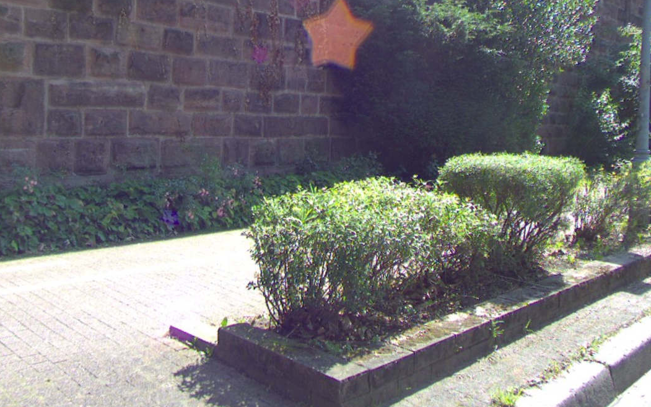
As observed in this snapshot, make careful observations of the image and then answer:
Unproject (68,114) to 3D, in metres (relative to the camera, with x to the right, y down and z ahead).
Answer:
(-3.20, -1.04, 7.24)

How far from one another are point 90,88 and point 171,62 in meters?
1.39

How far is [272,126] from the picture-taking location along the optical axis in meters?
10.3

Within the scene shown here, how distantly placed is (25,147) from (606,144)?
659 inches

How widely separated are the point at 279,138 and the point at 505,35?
4712 mm

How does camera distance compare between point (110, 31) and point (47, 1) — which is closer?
point (47, 1)

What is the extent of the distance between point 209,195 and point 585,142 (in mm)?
13986

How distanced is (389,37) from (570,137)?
31.5 ft

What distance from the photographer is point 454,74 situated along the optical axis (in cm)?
1174

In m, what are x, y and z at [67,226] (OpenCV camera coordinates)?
(-2.63, 0.25, 6.02)

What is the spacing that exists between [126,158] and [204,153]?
1438mm

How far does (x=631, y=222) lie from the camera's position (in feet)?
25.5

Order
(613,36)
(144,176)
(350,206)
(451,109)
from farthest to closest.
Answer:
(613,36) → (451,109) → (350,206) → (144,176)

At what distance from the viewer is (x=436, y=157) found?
12192 mm

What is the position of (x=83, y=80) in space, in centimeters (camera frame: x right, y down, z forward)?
(-307, -149, 737)

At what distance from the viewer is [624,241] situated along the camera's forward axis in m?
6.82

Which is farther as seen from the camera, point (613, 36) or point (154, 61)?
point (613, 36)

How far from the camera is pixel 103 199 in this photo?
698cm

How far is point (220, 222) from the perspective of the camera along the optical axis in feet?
24.4

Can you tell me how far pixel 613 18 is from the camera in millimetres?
23009

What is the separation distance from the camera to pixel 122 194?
279 inches

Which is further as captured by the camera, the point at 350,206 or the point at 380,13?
the point at 380,13

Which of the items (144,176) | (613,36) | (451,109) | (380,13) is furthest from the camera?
(613,36)
